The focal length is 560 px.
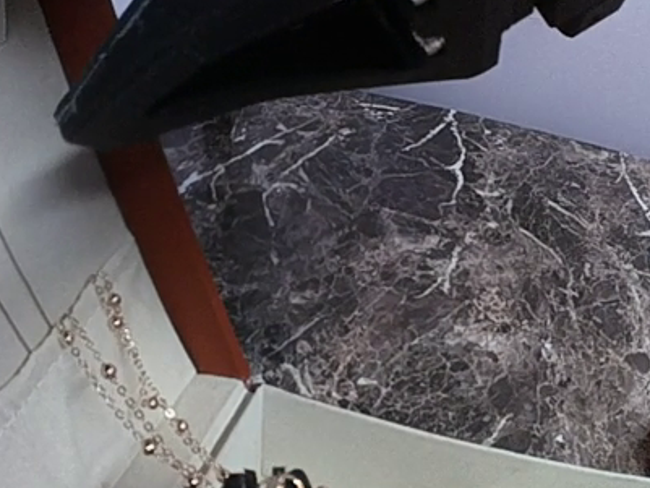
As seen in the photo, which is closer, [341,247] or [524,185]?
[341,247]

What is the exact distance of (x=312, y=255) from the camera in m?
0.334

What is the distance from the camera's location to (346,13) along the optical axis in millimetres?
97

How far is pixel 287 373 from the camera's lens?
0.844ft

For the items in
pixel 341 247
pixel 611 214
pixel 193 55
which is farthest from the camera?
pixel 611 214

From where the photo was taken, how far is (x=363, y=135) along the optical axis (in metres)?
0.475

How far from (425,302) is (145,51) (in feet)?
0.832

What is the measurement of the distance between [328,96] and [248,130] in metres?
0.112

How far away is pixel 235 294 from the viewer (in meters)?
0.300

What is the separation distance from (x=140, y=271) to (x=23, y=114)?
0.188ft

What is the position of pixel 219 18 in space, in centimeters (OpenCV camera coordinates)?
(-1.3, -2.8, 6.4)

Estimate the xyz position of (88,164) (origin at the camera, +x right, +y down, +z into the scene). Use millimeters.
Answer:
(-62, -21, 137)

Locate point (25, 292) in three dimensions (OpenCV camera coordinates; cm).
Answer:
(-6.9, 1.2, 11.6)

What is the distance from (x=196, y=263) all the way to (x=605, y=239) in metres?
0.318

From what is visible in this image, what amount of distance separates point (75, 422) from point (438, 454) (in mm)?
105

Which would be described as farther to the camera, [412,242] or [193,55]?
[412,242]

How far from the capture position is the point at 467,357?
0.894ft

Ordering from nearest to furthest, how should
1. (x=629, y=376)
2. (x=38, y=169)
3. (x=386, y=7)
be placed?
(x=386, y=7), (x=38, y=169), (x=629, y=376)

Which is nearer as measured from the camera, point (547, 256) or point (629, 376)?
point (629, 376)

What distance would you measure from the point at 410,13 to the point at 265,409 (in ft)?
0.436

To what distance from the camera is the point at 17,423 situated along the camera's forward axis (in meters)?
0.109

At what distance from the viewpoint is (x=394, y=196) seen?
39.3cm

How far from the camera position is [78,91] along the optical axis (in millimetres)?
81
